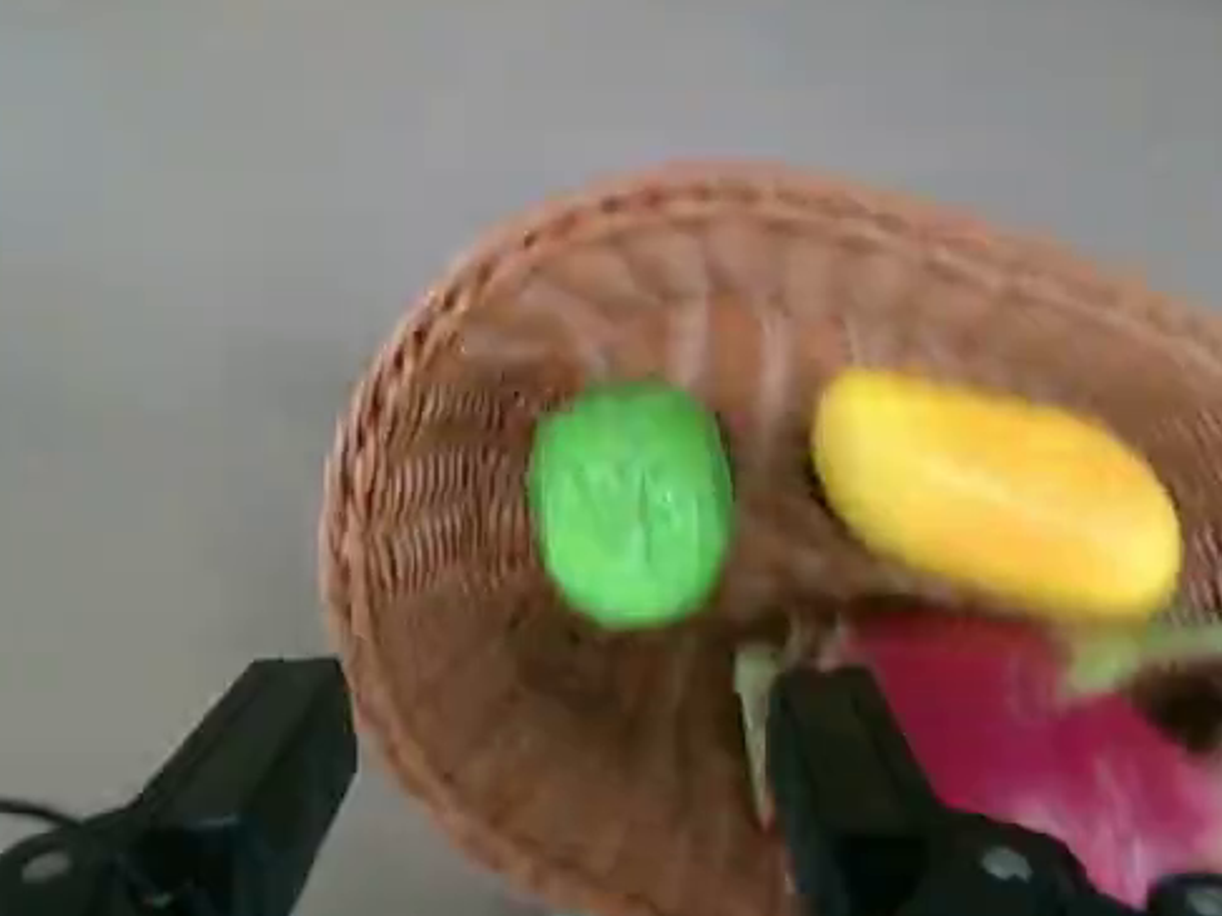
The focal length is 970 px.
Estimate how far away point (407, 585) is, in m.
0.324
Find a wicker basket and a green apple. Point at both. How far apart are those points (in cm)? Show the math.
Wicker basket: at (362, 525), depth ≈ 29.8 cm
Green apple: at (631, 503), depth ≈ 28.3 cm
Gap across the image ≈ 8.3 cm
Depth gap = 29.8 - 28.3 = 1.5 cm
Distance = √(gap across the image² + depth gap²) = √(8.3² + 1.5²) = 8.4 cm
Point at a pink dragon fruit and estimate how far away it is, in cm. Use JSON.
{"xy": [1002, 734], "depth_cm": 25.2}
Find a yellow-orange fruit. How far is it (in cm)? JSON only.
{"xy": [994, 493], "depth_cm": 28.8}
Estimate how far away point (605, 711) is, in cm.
35.2
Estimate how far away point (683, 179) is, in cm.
28.5
